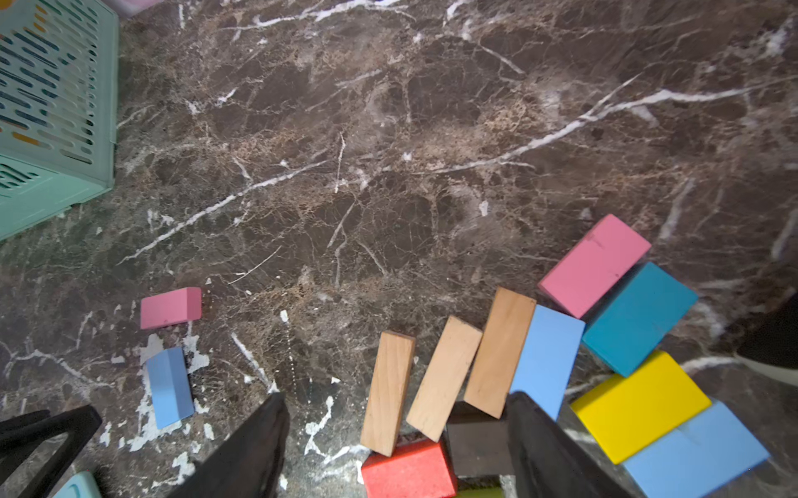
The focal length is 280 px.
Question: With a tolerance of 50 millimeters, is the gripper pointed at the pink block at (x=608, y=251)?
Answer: no

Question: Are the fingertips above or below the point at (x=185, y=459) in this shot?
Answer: In the shot, the fingertips are above the point at (x=185, y=459).

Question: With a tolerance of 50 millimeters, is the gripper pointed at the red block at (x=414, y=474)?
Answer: no

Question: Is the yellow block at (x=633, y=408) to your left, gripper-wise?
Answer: no

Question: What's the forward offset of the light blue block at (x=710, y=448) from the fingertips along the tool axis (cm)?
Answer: Still 2.7 centimeters.

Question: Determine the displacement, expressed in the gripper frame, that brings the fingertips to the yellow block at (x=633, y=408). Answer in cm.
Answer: The fingertips will meet the yellow block at (x=633, y=408) after a gripper-frame move of 13.5 centimeters right, 6.0 centimeters down and 4.4 centimeters forward.

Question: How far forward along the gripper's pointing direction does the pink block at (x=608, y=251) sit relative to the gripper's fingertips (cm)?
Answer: 9.5 centimeters from the fingertips.

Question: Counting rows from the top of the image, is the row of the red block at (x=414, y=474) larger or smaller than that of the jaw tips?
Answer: The row number is larger for the red block at (x=414, y=474).

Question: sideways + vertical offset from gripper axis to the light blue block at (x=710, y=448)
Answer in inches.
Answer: It's 6.5 inches right and 2.6 inches down in the gripper's frame.

